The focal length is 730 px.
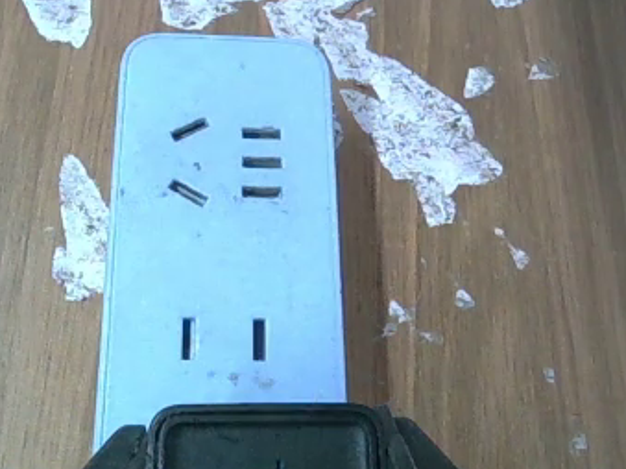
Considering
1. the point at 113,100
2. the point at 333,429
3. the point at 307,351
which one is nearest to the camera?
the point at 333,429

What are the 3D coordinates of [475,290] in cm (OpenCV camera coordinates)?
(3.7, 1.3, 16.9)

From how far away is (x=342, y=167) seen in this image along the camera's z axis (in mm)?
174

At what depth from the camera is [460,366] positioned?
163 mm

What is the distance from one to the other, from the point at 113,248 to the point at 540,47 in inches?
5.03

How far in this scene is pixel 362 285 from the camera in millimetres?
165

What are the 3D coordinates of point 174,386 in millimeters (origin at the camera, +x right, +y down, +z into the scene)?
(-24, 26, 124)

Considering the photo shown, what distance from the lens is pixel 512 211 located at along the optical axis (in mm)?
178

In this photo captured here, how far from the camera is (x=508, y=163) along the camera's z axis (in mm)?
182

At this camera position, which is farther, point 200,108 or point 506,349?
point 506,349

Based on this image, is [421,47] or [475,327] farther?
[421,47]

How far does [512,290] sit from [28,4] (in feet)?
0.451

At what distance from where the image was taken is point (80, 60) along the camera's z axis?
6.81 inches

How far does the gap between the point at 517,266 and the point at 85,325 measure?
0.099m

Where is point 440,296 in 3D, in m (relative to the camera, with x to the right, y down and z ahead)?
(0.029, 0.014, 0.168)

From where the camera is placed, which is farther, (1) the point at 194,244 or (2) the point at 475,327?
(2) the point at 475,327

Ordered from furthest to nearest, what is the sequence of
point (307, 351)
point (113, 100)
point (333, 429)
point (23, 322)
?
point (113, 100) → point (23, 322) → point (307, 351) → point (333, 429)

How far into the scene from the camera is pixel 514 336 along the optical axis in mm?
167

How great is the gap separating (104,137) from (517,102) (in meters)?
0.104

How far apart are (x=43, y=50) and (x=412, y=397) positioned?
120 millimetres

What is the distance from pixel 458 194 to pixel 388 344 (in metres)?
0.041

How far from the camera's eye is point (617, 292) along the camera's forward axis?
175 millimetres

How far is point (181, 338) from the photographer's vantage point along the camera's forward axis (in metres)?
0.128
